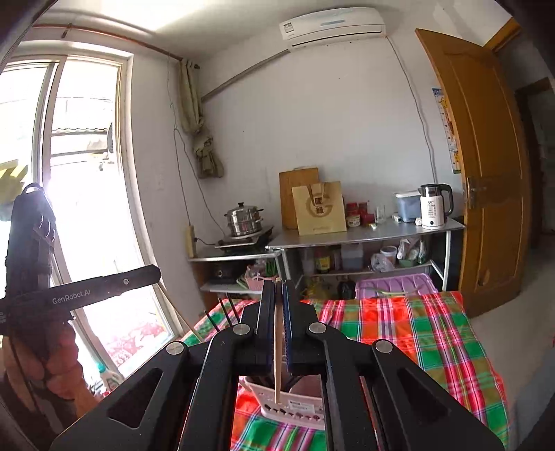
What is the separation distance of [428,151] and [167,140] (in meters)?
1.929

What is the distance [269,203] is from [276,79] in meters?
1.061

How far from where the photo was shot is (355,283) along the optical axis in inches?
59.56

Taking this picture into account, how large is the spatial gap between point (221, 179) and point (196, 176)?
247 mm

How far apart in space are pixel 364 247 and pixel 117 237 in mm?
2510

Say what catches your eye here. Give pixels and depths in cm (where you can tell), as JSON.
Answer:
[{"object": "window", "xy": [69, 208]}, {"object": "basket", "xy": [295, 409], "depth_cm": 23.6}]

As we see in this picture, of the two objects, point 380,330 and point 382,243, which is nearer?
point 380,330

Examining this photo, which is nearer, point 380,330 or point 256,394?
point 256,394

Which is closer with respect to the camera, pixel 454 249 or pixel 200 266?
pixel 454 249

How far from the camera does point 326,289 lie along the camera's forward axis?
61.06 inches

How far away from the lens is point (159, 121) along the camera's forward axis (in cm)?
125.4

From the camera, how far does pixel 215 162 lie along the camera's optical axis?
1.727m

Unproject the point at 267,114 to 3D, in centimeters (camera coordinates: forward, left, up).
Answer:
(152.8, 6.7, 94.8)

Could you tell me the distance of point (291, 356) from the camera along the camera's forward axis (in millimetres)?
69

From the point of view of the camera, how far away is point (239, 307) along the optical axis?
67.4 cm

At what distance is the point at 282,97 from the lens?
4.754 ft

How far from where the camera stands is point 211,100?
5.328 feet

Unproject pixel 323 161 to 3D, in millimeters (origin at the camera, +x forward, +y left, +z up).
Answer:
(1493, -348, 530)
